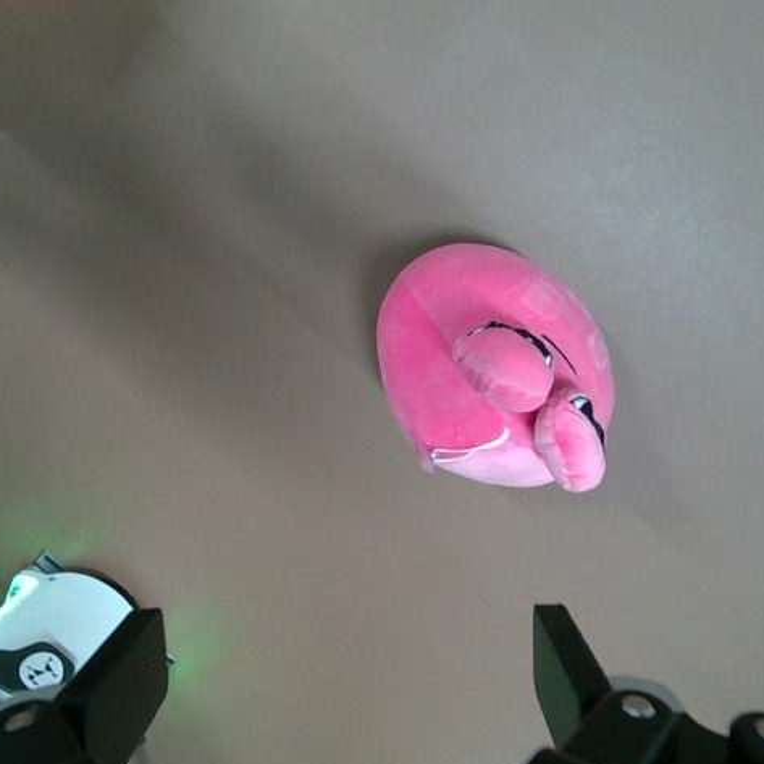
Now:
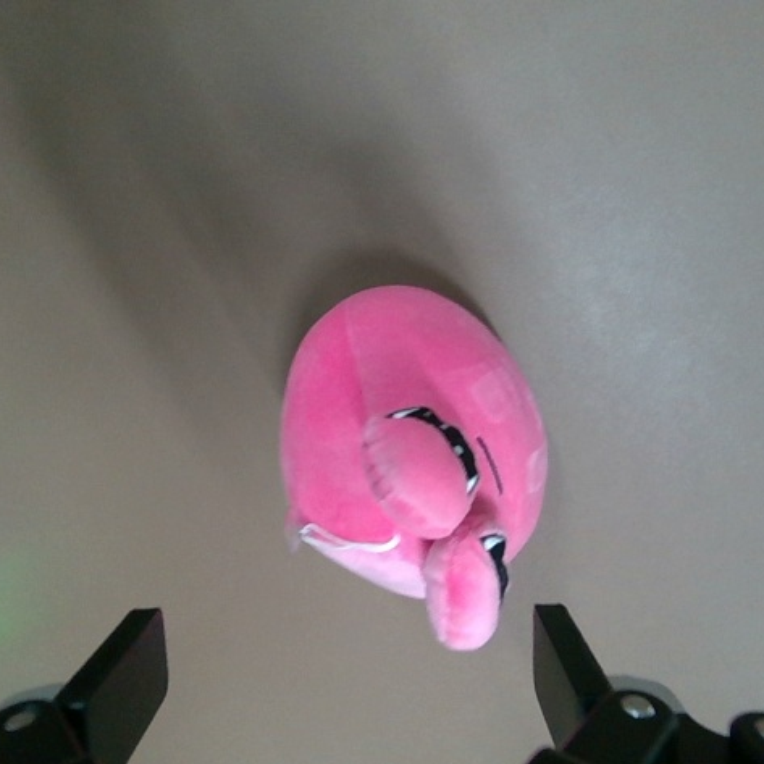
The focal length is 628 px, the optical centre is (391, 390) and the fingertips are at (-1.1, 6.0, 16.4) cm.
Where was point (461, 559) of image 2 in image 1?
[560, 420]
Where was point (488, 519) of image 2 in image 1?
[571, 389]
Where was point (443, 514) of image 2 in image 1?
[535, 385]
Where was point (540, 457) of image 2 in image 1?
[597, 340]
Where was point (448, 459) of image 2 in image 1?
[524, 345]
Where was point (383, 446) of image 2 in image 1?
[473, 354]
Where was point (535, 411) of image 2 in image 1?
[580, 304]
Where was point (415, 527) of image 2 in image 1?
[518, 401]
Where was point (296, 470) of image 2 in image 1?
[410, 414]
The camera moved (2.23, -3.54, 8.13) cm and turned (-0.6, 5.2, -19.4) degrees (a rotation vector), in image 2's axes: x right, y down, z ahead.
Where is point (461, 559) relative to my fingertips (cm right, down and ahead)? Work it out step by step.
Same point in image 1: (560, 420)
Lens distortion: small
Corrected for the turn = (560, 420) rotated by (0.6, -5.2, 19.4) degrees = (483, 457)
Shift in y = 457 - 559 = -102 px
Pixels from centre = 457 - 390 = 67 px
Depth = (focal length × move down - pixels from centre × move ahead) / shift = (628 × (-3.54) - 67 × 8.13) / (-102) = (-2223.12 - 544.71) / (-102) = -2767.83 / (-102) = 27.1 cm
Right of the camera = (x - centre x) × depth / focal length = (461 - 391) × 27.1 / 628 = 3.0 cm
Down from the camera = (y - centre y) × depth / focal length = (559 - 390) × 27.1 / 628 = 7.3 cm
Offset = (right, down, depth) - fingertips = (3.0, 7.3, 27.1) - (-1.1, 6.0, 16.4) = (4.1, 1.3, 10.7) cm
Between the fingers? no
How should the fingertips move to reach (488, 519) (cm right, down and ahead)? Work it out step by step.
Same point in image 1: (571, 389)
Lens distortion: small
Corrected for the turn = (571, 389) rotated by (0.6, -5.2, 19.4) degrees = (503, 432)
Shift in y = 432 - 519 = -87 px
Pixels from centre = 432 - 390 = 42 px
Depth = (focal length × move down - pixels from centre × move ahead) / shift = (628 × (-3.54) - 42 × 8.13) / (-87) = (-2223.12 - 341.46) / (-87) = -2564.58 / (-87) = 29.5 cm
Right of the camera = (x - centre x) × depth / focal length = (488 - 391) × 29.5 / 628 = 4.6 cm
Down from the camera = (y - centre y) × depth / focal length = (519 - 390) × 29.5 / 628 = 6.1 cm
Offset = (right, down, depth) - fingertips = (4.6, 6.1, 29.5) - (-1.1, 6.0, 16.4) = (5.7, 0.1, 13.1) cm
Between the fingers? no
